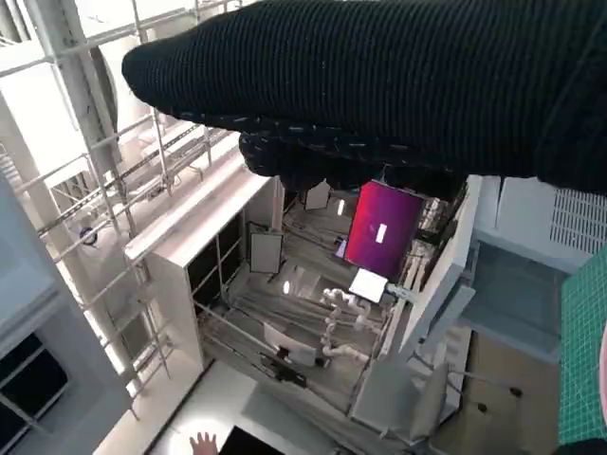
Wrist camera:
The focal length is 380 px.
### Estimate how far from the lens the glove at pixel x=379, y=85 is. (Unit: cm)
5.9 centimeters

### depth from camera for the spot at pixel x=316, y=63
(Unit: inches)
2.4 inches

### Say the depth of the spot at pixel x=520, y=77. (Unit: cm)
5.2 centimeters

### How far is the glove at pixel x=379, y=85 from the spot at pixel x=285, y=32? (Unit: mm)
19 millimeters

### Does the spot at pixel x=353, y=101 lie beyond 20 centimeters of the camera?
nope

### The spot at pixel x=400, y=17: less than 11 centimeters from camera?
yep

